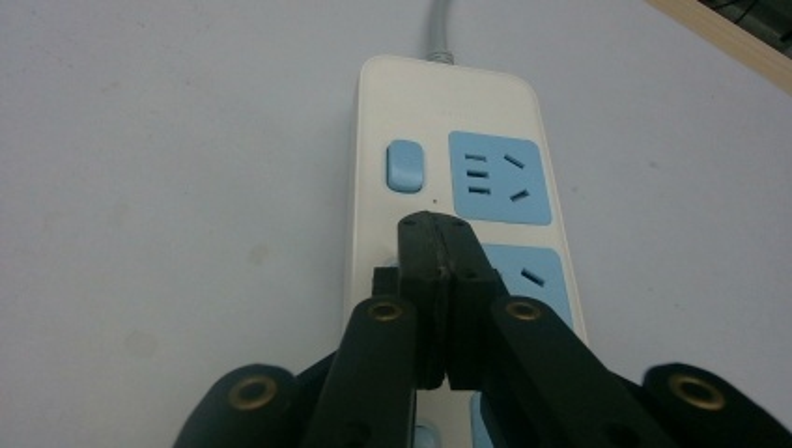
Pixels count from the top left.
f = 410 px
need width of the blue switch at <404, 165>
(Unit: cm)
Probably around 1.1 centimetres.
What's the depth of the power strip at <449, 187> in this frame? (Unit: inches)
5.2 inches from the camera.
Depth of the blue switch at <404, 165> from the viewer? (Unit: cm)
Depth: 12.9 centimetres.
